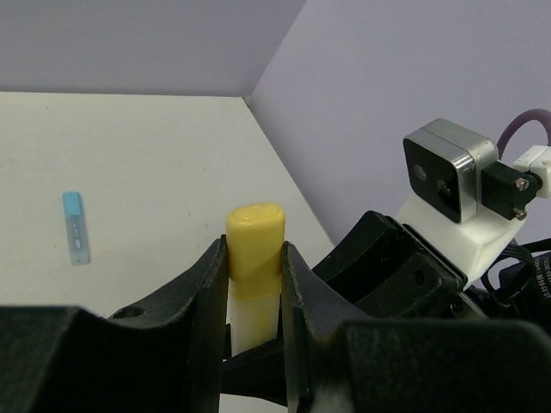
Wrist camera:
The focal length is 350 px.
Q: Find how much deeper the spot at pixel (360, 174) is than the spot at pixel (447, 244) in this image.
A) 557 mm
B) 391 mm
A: A
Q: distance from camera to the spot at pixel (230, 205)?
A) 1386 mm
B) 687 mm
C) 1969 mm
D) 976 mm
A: B
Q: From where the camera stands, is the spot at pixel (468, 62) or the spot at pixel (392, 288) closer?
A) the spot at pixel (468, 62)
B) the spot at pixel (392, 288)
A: B
